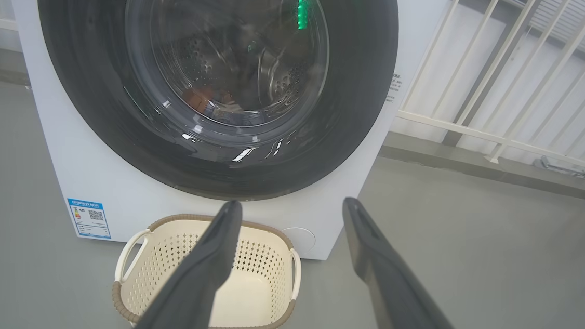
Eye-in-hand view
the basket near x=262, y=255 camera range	55cm
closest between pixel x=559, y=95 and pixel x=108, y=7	pixel x=108, y=7
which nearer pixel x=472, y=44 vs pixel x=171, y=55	pixel x=171, y=55
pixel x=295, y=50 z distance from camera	38cm
